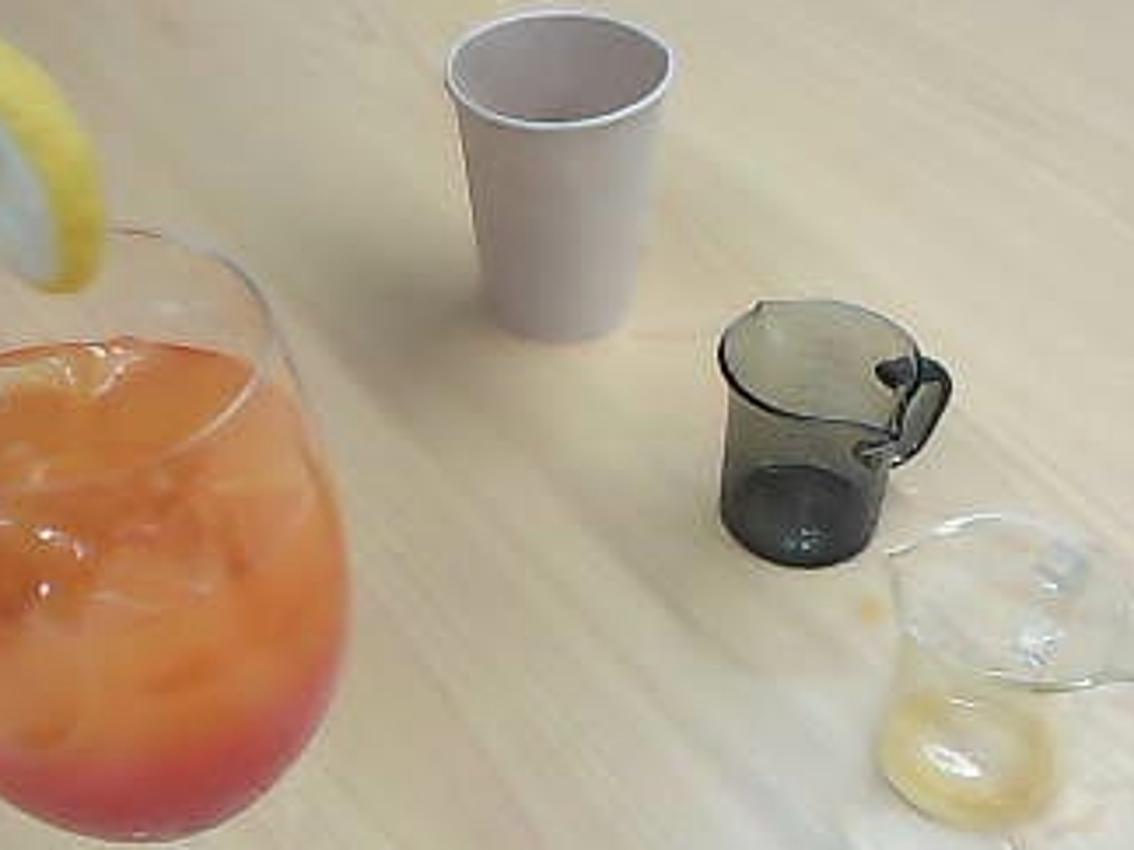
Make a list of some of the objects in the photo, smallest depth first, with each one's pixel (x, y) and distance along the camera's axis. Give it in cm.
small black measuring cup: [827, 397]; 48.1 cm
paper cup: [558, 110]; 55.8 cm

